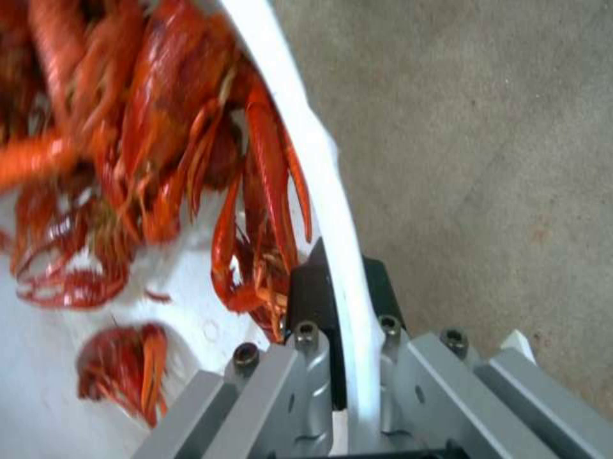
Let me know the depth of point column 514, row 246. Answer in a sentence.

It's roughly 25.2 inches from the lens.

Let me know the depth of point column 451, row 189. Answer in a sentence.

It's roughly 25.6 inches from the lens.

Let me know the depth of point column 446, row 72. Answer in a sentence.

It's roughly 24.3 inches from the lens.

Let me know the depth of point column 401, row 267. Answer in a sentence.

It's roughly 27.6 inches from the lens.

